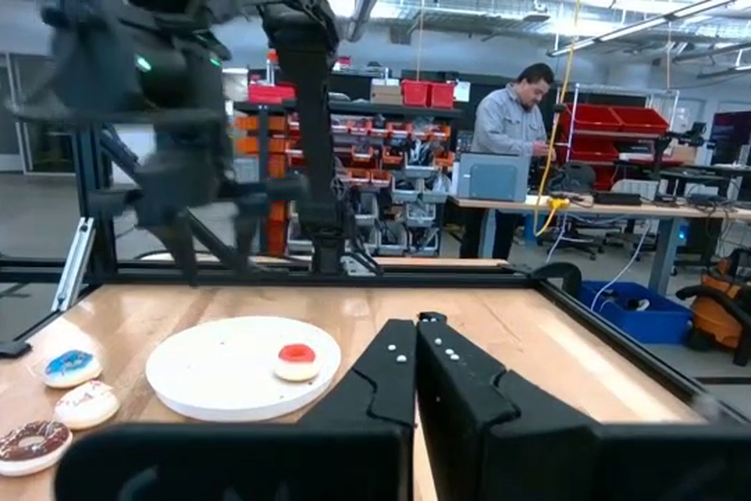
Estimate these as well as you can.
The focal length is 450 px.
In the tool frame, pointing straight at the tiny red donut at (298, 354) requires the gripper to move down.
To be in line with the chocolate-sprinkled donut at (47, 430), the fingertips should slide 0.26 m to the left.
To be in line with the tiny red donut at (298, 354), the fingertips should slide 0.09 m to the left.
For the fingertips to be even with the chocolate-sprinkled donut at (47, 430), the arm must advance 0.18 m.
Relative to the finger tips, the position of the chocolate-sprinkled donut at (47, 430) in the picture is lower.
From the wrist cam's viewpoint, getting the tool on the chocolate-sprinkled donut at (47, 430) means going down.
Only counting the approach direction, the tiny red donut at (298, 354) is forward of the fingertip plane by 0.30 m.
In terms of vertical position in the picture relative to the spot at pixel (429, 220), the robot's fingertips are further down.
